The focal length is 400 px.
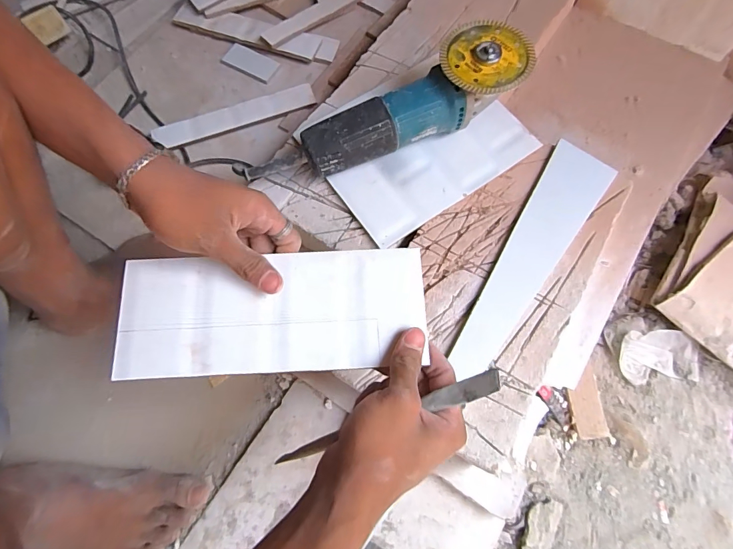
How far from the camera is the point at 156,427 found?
0.486 metres

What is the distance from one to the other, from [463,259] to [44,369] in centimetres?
53.2

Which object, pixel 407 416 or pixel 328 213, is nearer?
pixel 407 416

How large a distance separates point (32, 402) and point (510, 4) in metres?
0.831

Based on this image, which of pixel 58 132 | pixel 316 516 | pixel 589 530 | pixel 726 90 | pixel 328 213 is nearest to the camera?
pixel 316 516

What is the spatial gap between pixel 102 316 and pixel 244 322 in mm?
270

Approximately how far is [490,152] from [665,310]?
0.398 meters

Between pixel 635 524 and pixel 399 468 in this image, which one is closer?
pixel 399 468

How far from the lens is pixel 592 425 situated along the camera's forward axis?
59.0 centimetres

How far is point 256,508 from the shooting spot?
448 millimetres

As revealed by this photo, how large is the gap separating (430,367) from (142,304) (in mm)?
239

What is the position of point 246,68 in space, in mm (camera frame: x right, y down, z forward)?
(-194, -333, 641)

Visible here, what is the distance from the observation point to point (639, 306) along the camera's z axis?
0.664 m

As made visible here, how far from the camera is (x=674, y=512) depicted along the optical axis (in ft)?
1.891

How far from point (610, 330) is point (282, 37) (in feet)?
2.330

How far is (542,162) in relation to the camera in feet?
1.641

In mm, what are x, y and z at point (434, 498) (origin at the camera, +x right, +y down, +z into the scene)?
(77, 257, 455)

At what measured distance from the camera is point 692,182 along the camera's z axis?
0.690 meters

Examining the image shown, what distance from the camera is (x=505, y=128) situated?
50.6 cm

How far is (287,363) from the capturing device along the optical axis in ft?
1.021

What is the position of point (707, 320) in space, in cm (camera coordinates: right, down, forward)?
(53.0, 7.1, 61.7)

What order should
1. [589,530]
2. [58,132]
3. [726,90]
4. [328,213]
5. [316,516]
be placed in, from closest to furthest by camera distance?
[316,516] → [58,132] → [328,213] → [589,530] → [726,90]

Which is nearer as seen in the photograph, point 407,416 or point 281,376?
point 407,416
